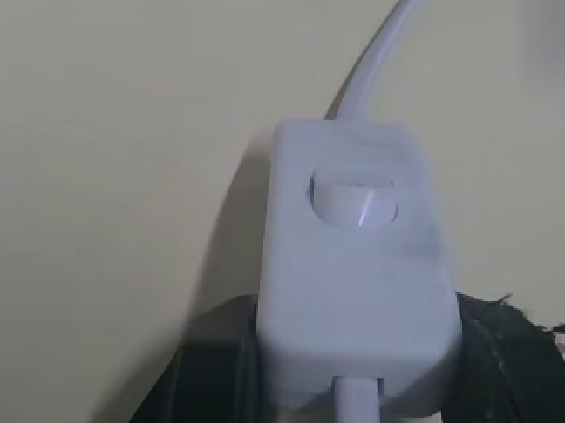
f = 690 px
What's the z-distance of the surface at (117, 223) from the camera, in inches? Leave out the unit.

5

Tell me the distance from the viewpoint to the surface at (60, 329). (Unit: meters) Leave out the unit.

0.10

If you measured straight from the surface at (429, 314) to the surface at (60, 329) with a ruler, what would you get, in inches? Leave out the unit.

2

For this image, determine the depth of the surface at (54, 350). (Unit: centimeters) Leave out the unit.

10

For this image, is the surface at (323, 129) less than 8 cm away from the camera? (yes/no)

No

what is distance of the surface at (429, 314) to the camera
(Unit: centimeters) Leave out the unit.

8

